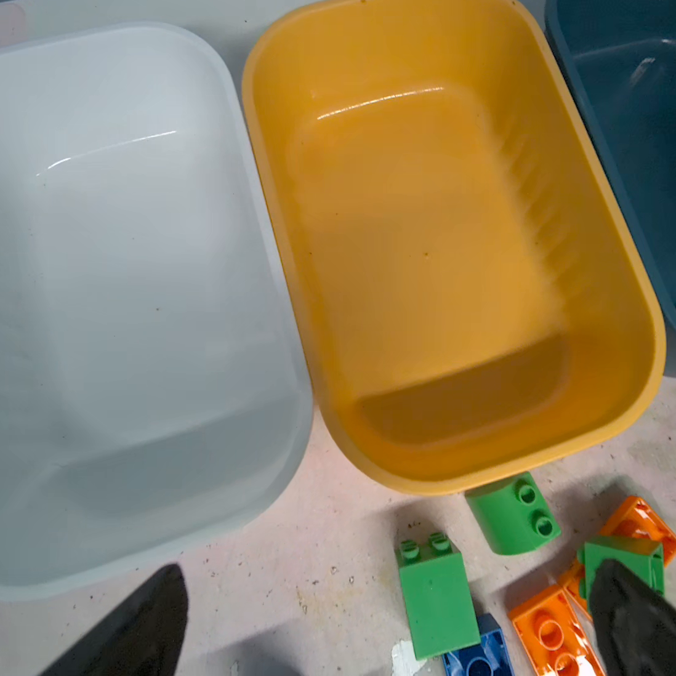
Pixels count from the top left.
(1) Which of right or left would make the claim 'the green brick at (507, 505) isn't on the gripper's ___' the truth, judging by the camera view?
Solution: left
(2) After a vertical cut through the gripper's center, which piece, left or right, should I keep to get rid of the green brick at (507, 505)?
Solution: left
